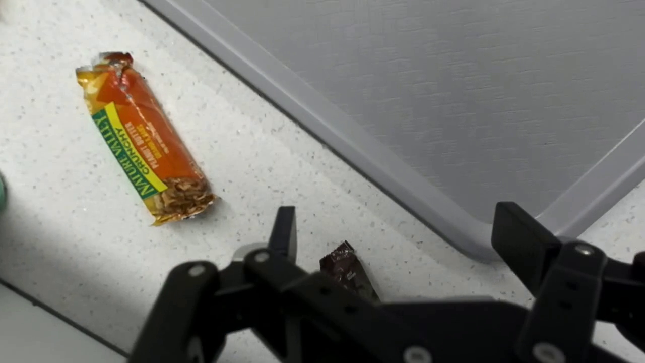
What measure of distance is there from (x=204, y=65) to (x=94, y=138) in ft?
0.34

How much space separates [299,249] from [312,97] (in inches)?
4.64

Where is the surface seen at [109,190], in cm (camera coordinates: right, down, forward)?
(-16.8, 1.1, 28.7)

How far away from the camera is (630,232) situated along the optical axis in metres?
0.26

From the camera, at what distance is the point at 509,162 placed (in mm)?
251

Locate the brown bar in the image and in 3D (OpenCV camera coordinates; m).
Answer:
(347, 272), at (0.016, 0.068, 0.263)

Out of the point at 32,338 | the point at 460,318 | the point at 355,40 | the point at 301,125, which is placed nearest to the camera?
the point at 460,318

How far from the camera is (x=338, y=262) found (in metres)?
0.27

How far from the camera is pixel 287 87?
23.9cm

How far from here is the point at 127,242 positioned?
0.30 m

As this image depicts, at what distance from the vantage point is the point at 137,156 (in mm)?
250

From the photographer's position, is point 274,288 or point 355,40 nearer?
point 274,288

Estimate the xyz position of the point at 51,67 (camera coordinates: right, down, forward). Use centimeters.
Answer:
(-19.7, -7.8, 26.3)

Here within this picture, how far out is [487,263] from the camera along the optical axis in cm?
27.5

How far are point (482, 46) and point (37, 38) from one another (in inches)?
11.94

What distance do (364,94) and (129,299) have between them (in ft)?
0.85

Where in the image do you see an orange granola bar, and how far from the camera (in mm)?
[146, 140], 246 mm

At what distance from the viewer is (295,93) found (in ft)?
0.79

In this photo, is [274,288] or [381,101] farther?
[381,101]
